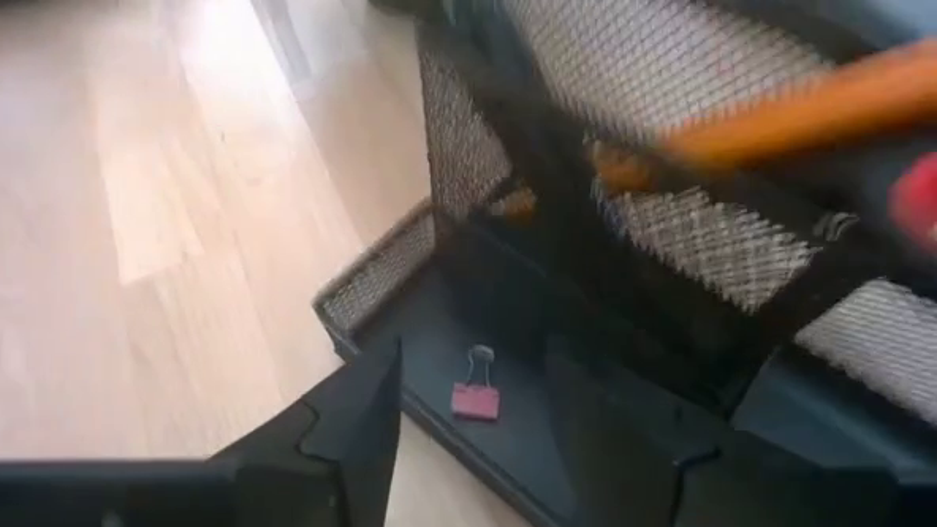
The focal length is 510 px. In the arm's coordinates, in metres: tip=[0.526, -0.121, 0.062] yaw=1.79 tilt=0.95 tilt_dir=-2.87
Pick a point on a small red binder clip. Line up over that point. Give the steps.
Small red binder clip: pixel (475, 394)
Where the gripper would land: (476, 449)
Gap right in the image ≈ 0.001 m
Gap up in the image ≈ 0.017 m
Image right, in the arm's axes = (cos(yaw), sin(yaw)) = (cos(1.79), sin(1.79)) = (-0.217, 0.976)
Image up, in the arm's axes = (-sin(yaw), cos(yaw)) = (-0.976, -0.217)
Move = gap right × image right + gap up × image up = 0.001 × (-0.217, 0.976) + 0.017 × (-0.976, -0.217) = (-0.017, -0.003) m
Goal = tip + move = (0.526, -0.121) + (-0.017, -0.003) = (0.509, -0.124) m
Distance to move = √((-0.017)² + (-0.003)²) = 0.017 m
Already lined up (within 0.02 m)? 0.017 < 0.02, so yes
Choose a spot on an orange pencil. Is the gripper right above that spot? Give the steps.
Orange pencil: pixel (811, 109)
Where the gripper would land: (476, 449)
Gap right in the image ≈ 0.061 m
Gap up in the image ≈ 0.031 m
Image right, in the arm's axes = (cos(yaw), sin(yaw)) = (cos(1.79), sin(1.79)) = (-0.217, 0.976)
Image up, in the arm's axes = (-sin(yaw), cos(yaw)) = (-0.976, -0.217)
Move = gap right × image right + gap up × image up = 0.061 × (-0.217, 0.976) + 0.031 × (-0.976, -0.217) = (-0.043, 0.053) m
Goal = tip + move = (0.526, -0.121) + (-0.043, 0.053) = (0.483, -0.068) m
Distance to move = √((-0.043)² + 0.053²) = 0.068 m
Lined up (within 0.02 m)? 0.068 ≥ 0.02, so no
